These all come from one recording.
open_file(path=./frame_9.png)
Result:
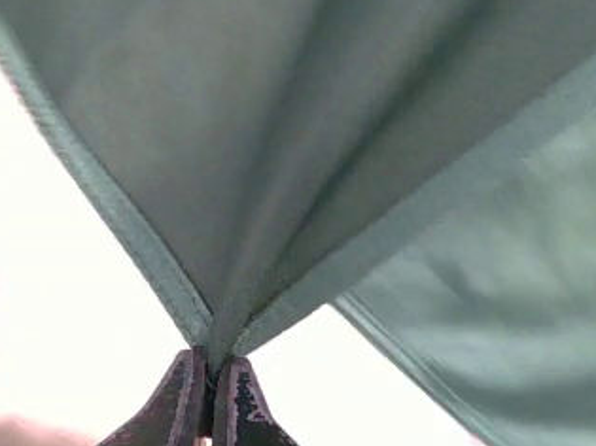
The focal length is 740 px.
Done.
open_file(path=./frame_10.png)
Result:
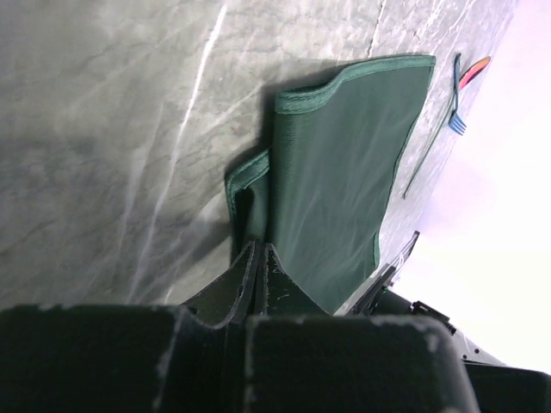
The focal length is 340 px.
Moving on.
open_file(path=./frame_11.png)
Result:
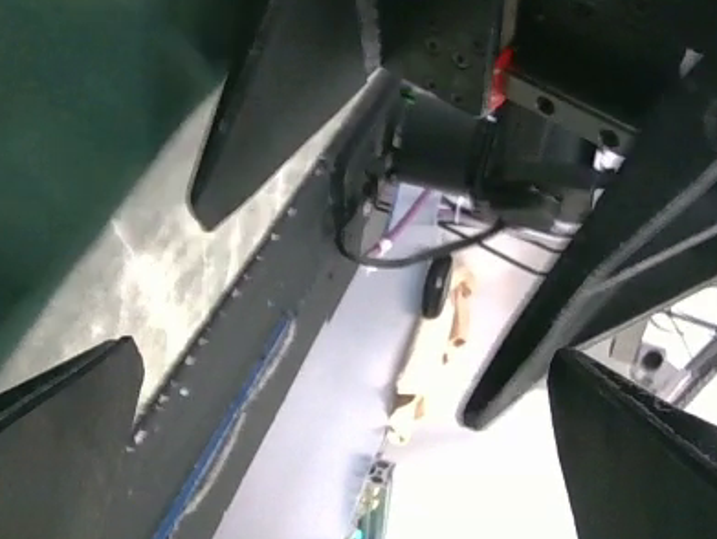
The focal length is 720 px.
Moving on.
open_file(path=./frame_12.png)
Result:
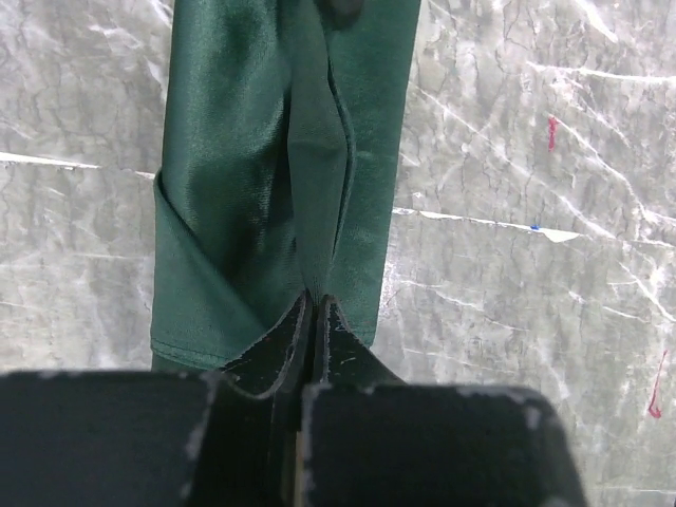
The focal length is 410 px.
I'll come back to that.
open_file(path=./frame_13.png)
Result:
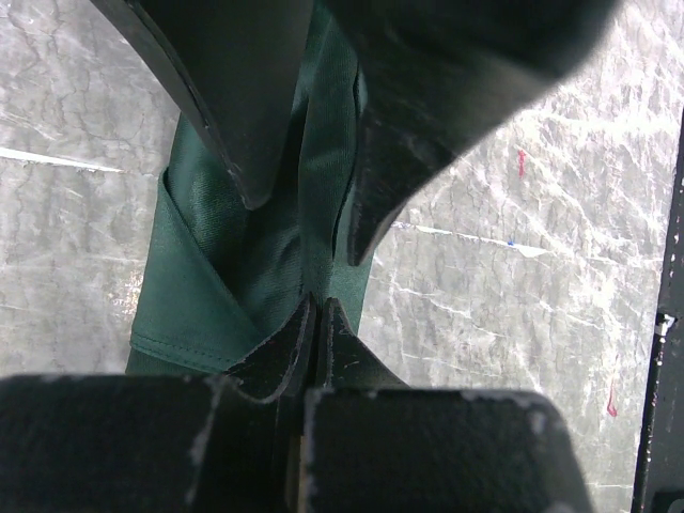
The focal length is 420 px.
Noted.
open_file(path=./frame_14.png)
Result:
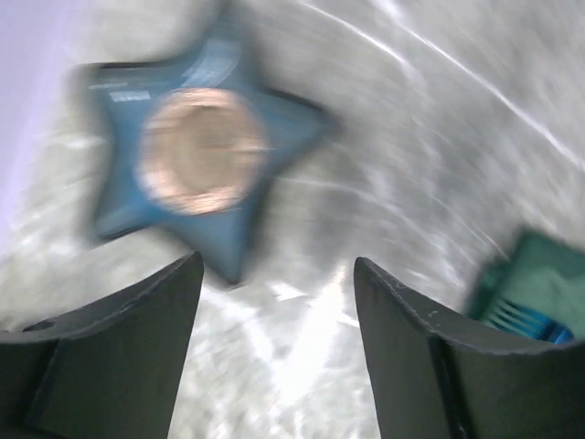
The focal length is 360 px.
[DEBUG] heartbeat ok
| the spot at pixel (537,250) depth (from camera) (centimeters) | 22.8 |
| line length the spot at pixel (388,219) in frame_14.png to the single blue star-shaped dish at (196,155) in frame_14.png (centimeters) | 16.4 |
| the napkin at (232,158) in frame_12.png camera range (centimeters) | 16.8 |
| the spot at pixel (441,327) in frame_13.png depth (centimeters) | 22.4 |
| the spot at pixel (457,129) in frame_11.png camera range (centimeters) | 46.2 |
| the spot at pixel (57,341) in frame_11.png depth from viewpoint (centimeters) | 20.6 |
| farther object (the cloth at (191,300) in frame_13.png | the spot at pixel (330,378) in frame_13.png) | cloth at (191,300) in frame_13.png |
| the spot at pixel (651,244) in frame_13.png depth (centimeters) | 27.6 |
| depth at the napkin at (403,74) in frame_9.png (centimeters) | 17.0 |
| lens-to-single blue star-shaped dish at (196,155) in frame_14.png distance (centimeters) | 30.0 |
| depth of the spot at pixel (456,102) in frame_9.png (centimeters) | 17.3 |
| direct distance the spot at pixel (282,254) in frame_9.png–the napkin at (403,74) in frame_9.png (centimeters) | 4.8 |
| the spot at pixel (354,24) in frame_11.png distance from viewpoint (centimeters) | 20.2 |
